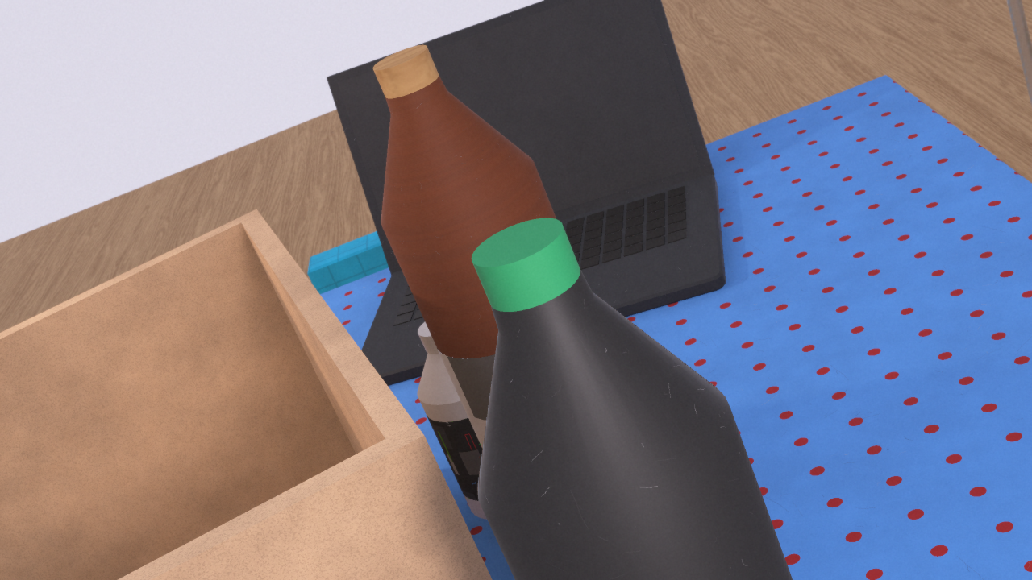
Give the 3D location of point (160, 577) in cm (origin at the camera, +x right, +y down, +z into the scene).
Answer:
(-13.2, 10.7, 51.7)

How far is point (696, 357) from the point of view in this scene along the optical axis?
97.7 centimetres

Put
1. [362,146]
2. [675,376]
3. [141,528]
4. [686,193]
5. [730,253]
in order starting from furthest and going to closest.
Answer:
[362,146]
[686,193]
[730,253]
[141,528]
[675,376]

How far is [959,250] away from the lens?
974 millimetres

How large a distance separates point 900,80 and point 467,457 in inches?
105.24

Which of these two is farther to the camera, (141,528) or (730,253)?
(730,253)

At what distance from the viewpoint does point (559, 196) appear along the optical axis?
1.265 metres

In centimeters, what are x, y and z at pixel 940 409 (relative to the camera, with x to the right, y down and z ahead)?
(24.9, 7.0, 81.4)

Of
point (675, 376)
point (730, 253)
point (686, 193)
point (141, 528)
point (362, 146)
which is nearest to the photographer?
point (675, 376)

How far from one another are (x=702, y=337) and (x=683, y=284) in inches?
2.81

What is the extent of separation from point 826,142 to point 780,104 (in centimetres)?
227.3

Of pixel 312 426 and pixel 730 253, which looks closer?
pixel 312 426

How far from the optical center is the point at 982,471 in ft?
2.460

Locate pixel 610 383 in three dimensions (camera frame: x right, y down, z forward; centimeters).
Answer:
(2.9, 2.8, 42.1)

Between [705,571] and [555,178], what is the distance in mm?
856

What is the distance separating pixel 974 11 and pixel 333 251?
1.922 meters

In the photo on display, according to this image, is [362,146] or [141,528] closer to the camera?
[141,528]

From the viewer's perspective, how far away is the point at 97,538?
2.987ft

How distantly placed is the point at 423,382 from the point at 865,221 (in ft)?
1.307

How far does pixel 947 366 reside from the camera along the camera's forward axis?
2.791 feet

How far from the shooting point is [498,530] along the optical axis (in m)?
0.442

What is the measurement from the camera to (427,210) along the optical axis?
704 mm

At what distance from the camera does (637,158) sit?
124.6 cm
